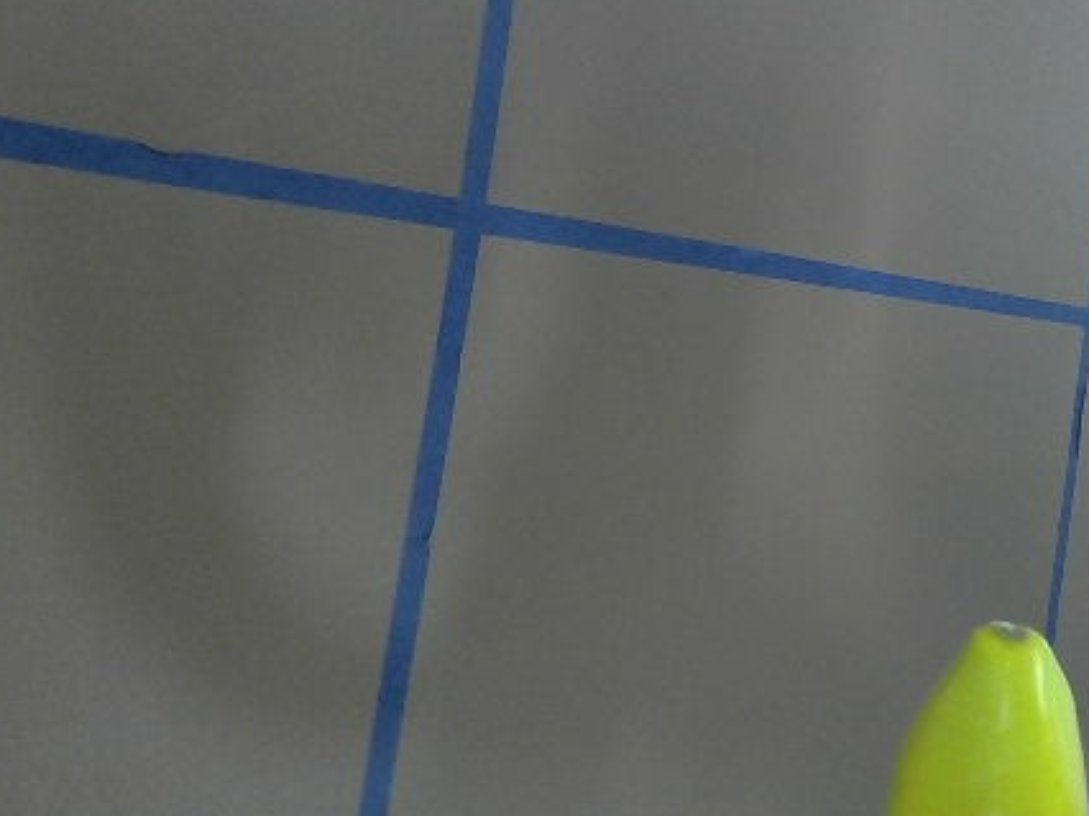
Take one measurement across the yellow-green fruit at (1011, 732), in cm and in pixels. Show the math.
Physical span ≈ 2.9 cm
Edges: (911, 732), (1077, 732)
Span in the image = 1077 − 911 = 166 px
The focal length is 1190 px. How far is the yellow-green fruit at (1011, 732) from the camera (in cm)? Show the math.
Distance = focal length × physical span ÷ span in the image = 1190 × 2.9 ÷ 166 = 20.8 cm
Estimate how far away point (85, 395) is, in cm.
30.5
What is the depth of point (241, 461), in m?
0.33
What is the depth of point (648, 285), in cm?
43.1
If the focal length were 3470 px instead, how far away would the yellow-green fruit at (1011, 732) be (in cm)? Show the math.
Distance = focal length × physical span ÷ span in the image = 3470 × 2.9 ÷ 166 = 60.6 cm
